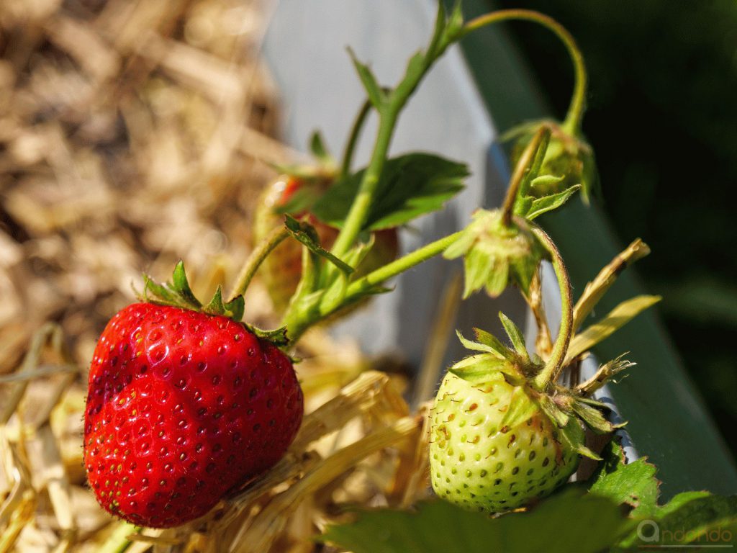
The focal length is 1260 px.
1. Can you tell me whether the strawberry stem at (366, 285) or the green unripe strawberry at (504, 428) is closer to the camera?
green unripe strawberry
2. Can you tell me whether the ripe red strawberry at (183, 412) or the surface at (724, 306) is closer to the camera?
ripe red strawberry at (183, 412)
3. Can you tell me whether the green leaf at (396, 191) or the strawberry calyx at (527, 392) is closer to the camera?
strawberry calyx
